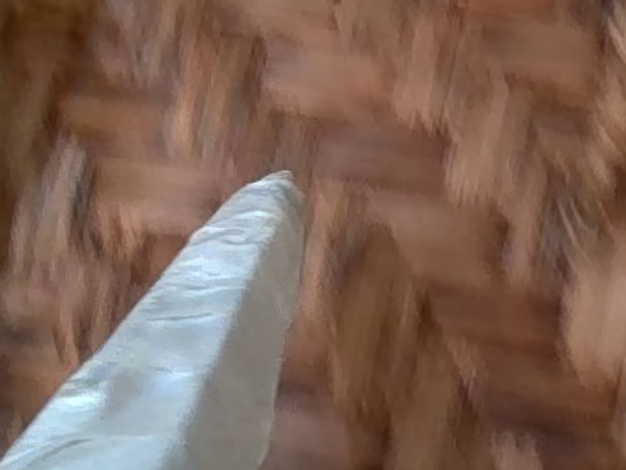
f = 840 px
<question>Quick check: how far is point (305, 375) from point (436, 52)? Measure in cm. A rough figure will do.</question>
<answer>7</answer>
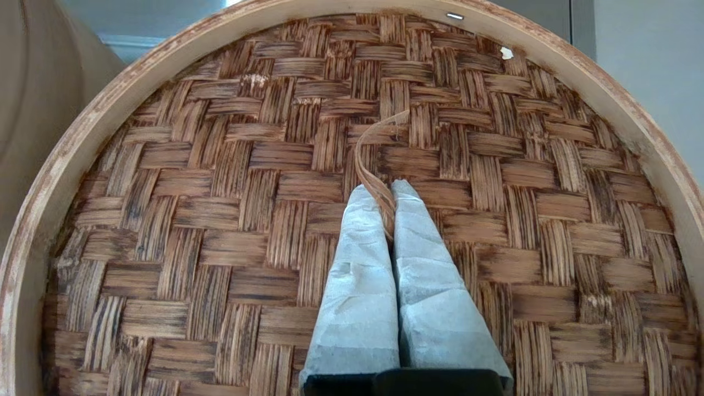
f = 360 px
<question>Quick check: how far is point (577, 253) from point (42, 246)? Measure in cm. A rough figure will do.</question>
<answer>22</answer>
